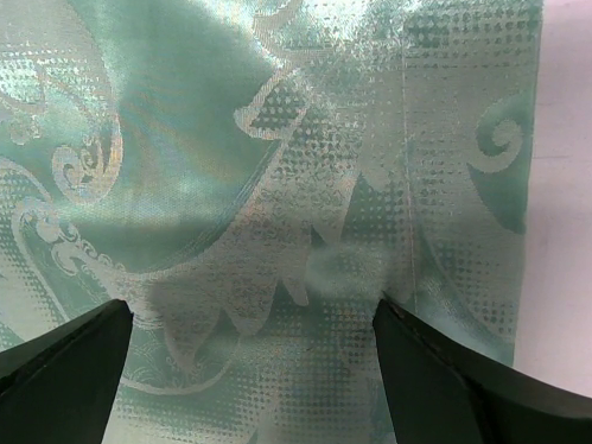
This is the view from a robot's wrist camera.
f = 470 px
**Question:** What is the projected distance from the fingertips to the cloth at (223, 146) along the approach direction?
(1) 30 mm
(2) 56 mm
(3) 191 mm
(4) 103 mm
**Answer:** (1) 30 mm

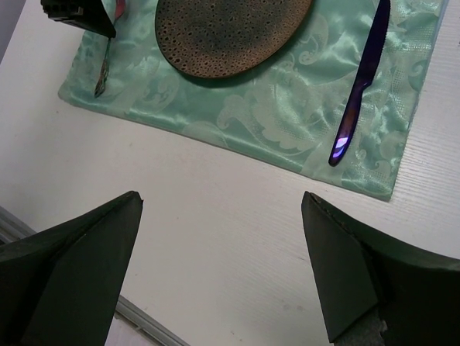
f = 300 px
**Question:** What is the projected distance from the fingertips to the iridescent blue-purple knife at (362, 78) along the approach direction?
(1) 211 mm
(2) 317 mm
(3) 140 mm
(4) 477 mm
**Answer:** (1) 211 mm

